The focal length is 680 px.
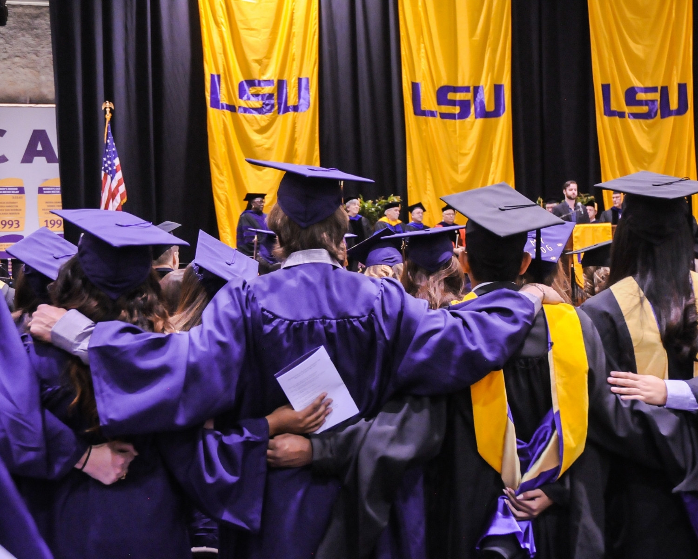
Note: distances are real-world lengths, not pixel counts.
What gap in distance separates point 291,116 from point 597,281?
772 centimetres

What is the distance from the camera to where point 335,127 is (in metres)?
11.7

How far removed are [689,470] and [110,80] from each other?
423 inches

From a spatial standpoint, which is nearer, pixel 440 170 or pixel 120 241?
pixel 120 241

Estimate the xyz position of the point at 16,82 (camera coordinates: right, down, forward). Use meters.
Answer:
(-5.48, -3.24, 11.12)

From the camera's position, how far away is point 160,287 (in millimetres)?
2029

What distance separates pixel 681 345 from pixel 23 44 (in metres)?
11.9

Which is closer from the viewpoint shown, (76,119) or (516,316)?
(516,316)

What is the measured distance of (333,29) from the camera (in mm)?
11523

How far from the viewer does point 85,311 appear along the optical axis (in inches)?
71.8

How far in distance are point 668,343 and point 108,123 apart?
28.3 ft

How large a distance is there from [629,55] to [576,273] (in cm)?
537

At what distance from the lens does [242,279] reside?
75.5 inches

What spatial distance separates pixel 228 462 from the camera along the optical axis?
1841 millimetres

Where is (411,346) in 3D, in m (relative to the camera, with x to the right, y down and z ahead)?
(0.17, 0.18, 1.85)

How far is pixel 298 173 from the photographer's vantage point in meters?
1.96

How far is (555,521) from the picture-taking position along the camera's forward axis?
6.46 ft

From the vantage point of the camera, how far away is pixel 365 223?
35.7 ft

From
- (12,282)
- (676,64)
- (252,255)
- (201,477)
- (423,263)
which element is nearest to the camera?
(201,477)

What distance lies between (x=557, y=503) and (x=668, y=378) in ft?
1.77

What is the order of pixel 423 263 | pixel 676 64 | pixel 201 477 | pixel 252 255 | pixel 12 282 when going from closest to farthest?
pixel 201 477 < pixel 423 263 < pixel 12 282 < pixel 252 255 < pixel 676 64

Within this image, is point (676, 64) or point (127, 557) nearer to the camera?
point (127, 557)

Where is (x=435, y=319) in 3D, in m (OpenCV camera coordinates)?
(0.24, 0.11, 1.87)
